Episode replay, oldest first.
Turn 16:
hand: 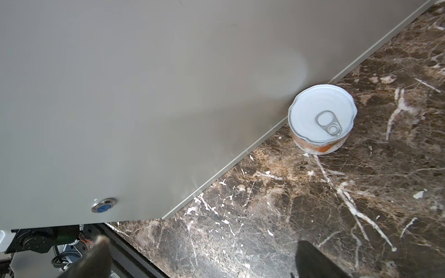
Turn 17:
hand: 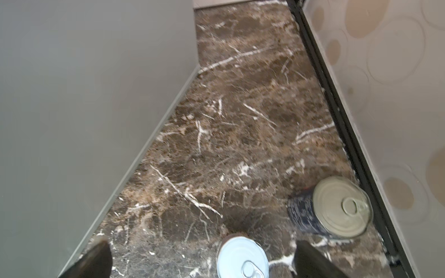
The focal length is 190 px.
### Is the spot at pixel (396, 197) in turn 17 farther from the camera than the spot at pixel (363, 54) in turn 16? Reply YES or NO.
YES

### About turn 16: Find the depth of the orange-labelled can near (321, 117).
Around 26cm

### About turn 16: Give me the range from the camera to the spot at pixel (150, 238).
Around 37cm

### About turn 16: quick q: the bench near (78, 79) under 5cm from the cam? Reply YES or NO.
NO

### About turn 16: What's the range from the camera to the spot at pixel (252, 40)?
Around 17cm

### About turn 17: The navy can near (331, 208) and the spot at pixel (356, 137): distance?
Around 27cm

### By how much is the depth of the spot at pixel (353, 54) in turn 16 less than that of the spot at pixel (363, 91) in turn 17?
17cm

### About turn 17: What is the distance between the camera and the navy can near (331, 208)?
Around 27cm

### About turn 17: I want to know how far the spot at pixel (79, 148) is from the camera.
Around 23cm

